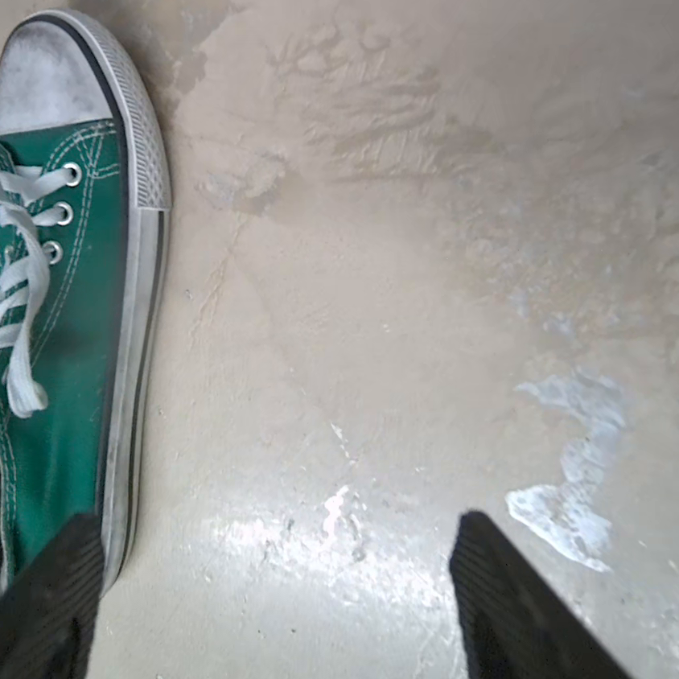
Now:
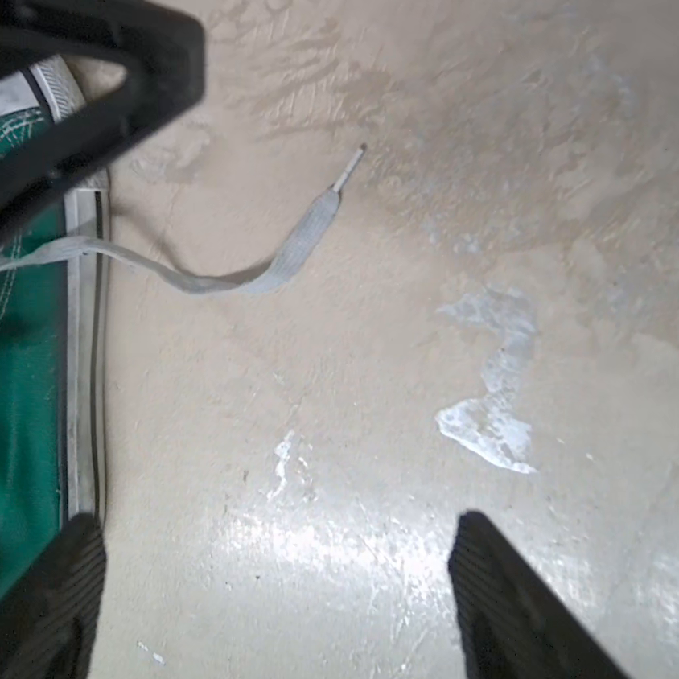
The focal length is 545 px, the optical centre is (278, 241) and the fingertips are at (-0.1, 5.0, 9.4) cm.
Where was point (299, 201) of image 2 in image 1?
[376, 251]
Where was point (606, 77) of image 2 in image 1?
out of view
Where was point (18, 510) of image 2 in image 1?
[50, 532]
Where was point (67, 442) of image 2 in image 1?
[107, 467]
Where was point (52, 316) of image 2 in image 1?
[104, 335]
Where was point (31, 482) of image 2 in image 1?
[67, 504]
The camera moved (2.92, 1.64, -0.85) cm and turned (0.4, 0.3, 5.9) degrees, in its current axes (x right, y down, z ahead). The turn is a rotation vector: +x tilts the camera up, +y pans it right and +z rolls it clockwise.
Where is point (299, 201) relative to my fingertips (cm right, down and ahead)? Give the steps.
Same point in image 1: (376, 251)
Lens distortion: small
With the camera's turn undone = (376, 251) rotated by (-0.4, -0.3, -5.9) degrees = (374, 245)
Shift in x = 374 − 299 = 75 px
Pixels from centre = 374 − 278 = 96 px
Depth = (focal length × move right − pixels from centre × move ahead) ÷ shift = (545 × 2.92 − 96 × (-0.85)) ÷ 75 = (1591.4 − (-81.6)) ÷ 75 = 1673 ÷ 75 = 22.3 cm
Right of the camera = (x − centre x) × depth ÷ focal length = (299 − 278) × 22.3 ÷ 545 = 0.9 cm
Down from the camera = (y − centre y) × depth ÷ focal length = (201 − 241) × 22.3 ÷ 545 = -1.6 cm
From the fingertips = (right, down, depth) − fingertips = (0.9, -1.6, 22.3) − (-0.1, 5.0, 9.4) = (1.0, -6.6, 12.9) cm
Between the fingers? no
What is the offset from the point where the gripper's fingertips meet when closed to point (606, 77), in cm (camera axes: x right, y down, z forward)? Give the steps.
Same point in image 1: out of view, so can't triangulate
Depth ≈ 17.4 cm
Right of the camera ≈ 10.5 cm
Down from the camera ≈ -4.9 cm
From the fingertips = (right, down, depth) − fingertips = (10.5, -4.9, 17.4) − (-0.1, 5.0, 9.4) = (10.6, -9.9, 8.0) cm
Between the fingers? no
